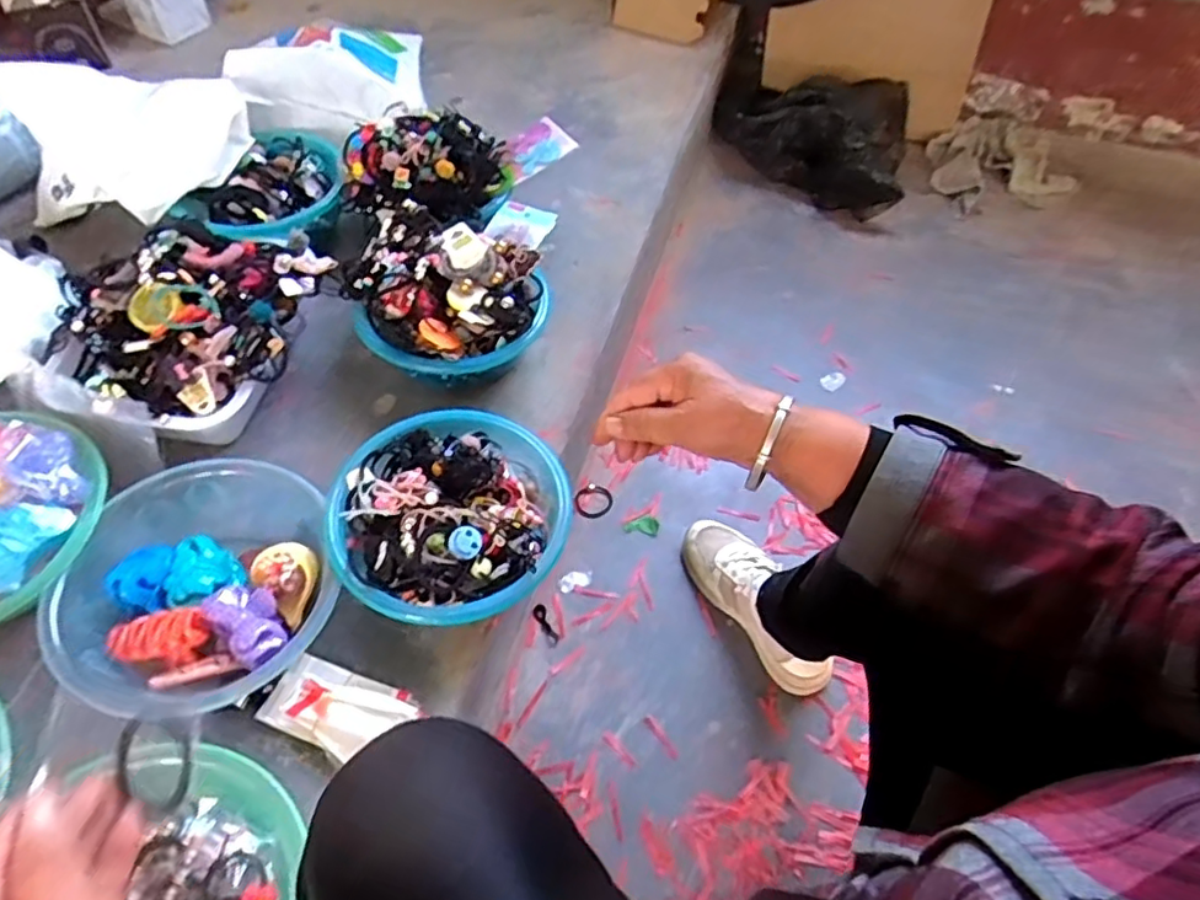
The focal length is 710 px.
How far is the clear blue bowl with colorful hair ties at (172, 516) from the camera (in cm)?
65.6
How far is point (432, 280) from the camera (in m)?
0.77
